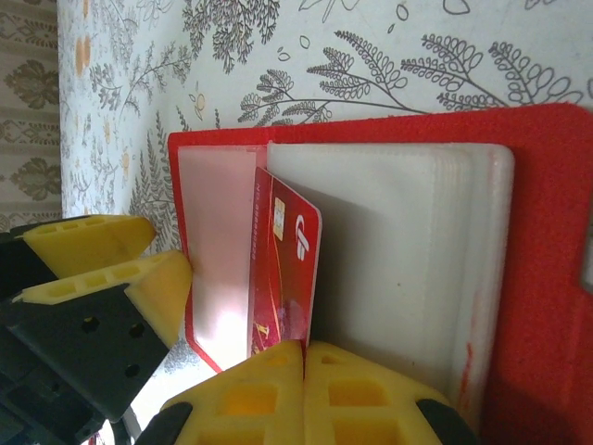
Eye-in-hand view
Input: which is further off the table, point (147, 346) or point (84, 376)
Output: point (84, 376)
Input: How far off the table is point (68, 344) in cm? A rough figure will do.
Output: 6 centimetres
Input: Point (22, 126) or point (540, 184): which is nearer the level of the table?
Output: point (540, 184)
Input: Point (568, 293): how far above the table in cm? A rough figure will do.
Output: 0 centimetres
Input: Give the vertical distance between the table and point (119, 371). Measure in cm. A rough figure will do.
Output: 4 centimetres
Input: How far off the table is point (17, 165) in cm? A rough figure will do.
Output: 5 centimetres
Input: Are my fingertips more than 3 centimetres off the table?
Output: no
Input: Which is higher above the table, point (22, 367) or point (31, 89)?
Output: point (22, 367)
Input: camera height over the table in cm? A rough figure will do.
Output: 7 centimetres
